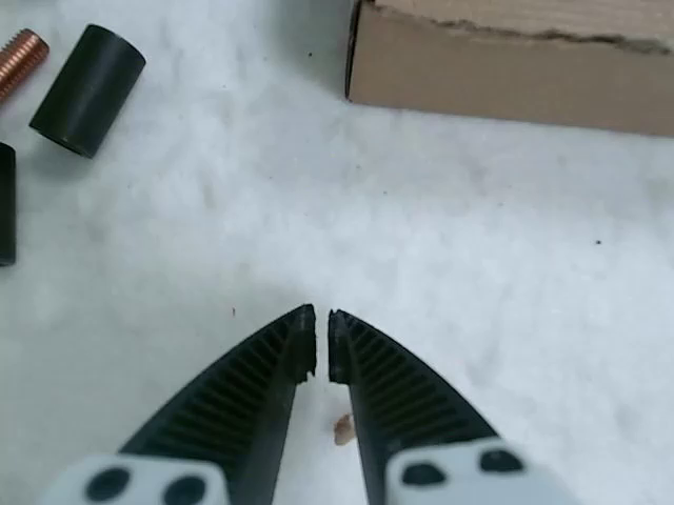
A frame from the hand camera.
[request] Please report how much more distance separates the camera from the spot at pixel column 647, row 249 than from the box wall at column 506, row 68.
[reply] about 29 mm
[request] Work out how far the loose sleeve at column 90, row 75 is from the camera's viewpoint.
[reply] about 141 mm
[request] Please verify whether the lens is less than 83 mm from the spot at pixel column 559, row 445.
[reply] nope
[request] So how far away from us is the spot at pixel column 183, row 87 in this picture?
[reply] about 167 mm
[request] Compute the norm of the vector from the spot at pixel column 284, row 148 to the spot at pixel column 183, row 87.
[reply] about 41 mm
